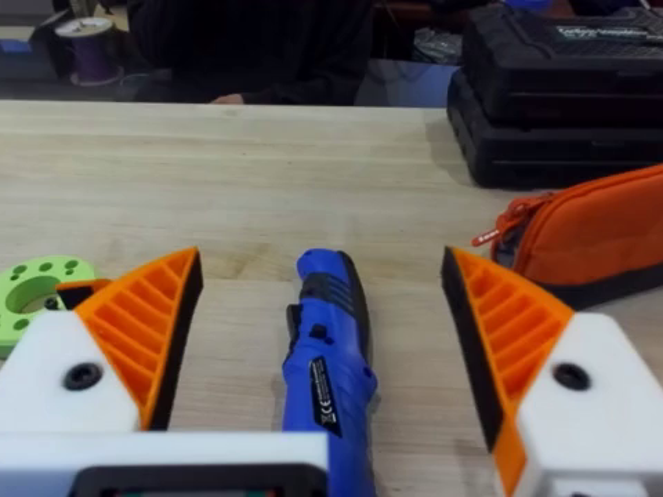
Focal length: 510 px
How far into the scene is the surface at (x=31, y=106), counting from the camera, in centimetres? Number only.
63.1

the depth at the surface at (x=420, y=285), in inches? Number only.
15.8

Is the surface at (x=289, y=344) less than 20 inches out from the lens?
yep

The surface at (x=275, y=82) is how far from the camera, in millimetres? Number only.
1142

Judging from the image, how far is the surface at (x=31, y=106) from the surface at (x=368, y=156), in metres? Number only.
0.438

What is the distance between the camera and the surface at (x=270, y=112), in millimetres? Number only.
623

